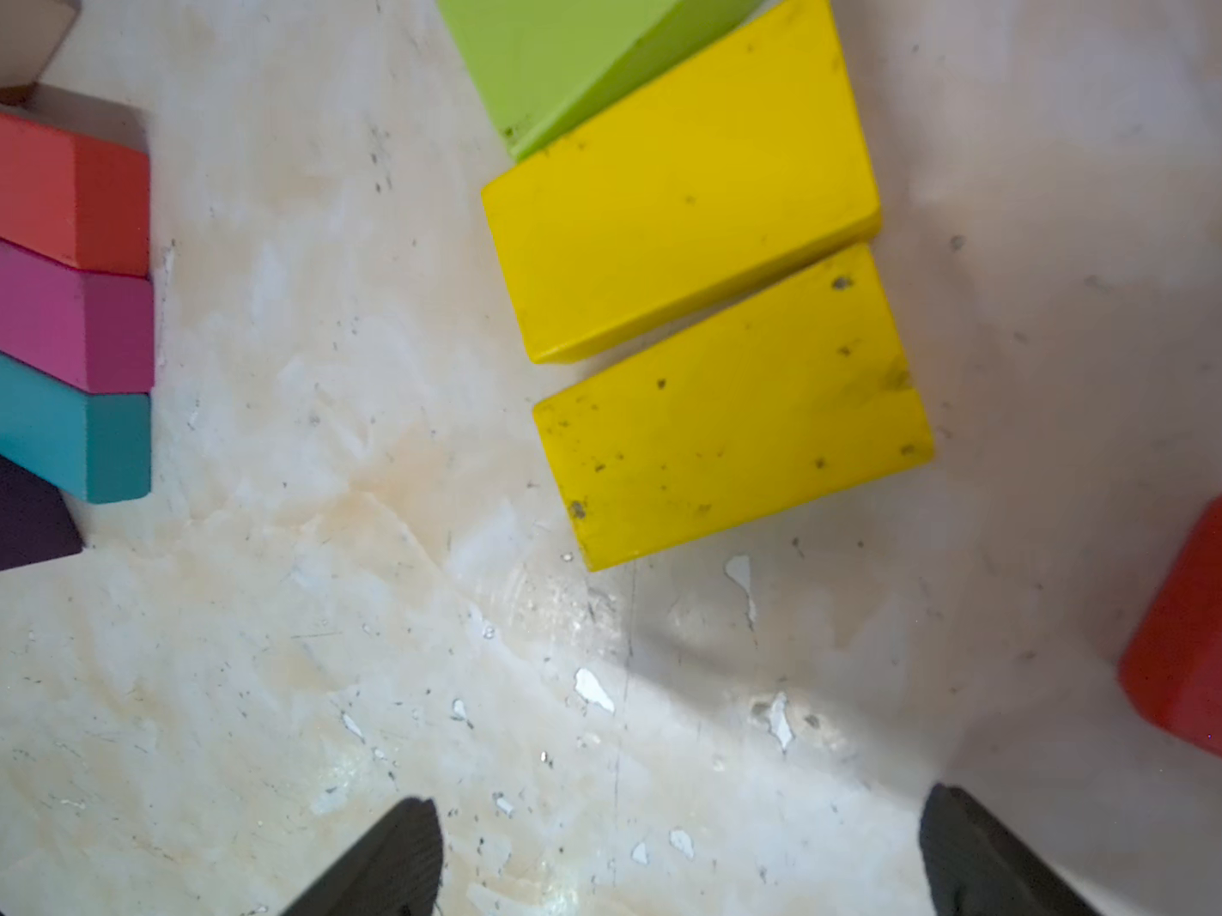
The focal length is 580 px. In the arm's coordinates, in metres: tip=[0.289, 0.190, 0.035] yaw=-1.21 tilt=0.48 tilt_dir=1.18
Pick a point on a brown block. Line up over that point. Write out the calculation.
Brown block: pixel (9, 55)
Spot straight below the gripper: (725, 746)
Error right in the image ~ -0.192 m
Error up in the image ~ 0.147 m
Image right, in the arm's axes = (cos(yaw), sin(yaw)) = (cos(-1.21), sin(-1.21)) = (0.353, -0.936)
Image up, in the arm's axes = (-sin(yaw), cos(yaw)) = (0.936, 0.353)
Move = error right * image right + error up * image up = -0.192 * (0.353, -0.936) + 0.147 * (0.936, 0.353) = (0.070, 0.232) m
Target = tip + move = (0.289, 0.190) + (0.070, 0.232) = (0.359, 0.422) m
Distance to move = sqrt(0.070**2 + 0.232**2) = 0.242 m
Lined up to begin with (within 0.02 m)? 0.242 >= 0.02, so no
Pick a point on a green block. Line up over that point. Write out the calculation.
Green block: pixel (77, 438)
Spot straight below the gripper: (725, 746)
Error right in the image ~ -0.177 m
Error up in the image ~ 0.054 m
Image right, in the arm's axes = (cos(yaw), sin(yaw)) = (cos(-1.21), sin(-1.21)) = (0.353, -0.936)
Image up, in the arm's axes = (-sin(yaw), cos(yaw)) = (0.936, 0.353)
Move = error right * image right + error up * image up = -0.177 * (0.353, -0.936) + 0.054 * (0.936, 0.353) = (-0.012, 0.185) m
Target = tip + move = (0.289, 0.190) + (-0.012, 0.185) = (0.277, 0.375) m
Distance to move = sqrt((-0.012)**2 + 0.185**2) = 0.185 m
Lined up to begin with (within 0.02 m)? 0.185 >= 0.02, so no
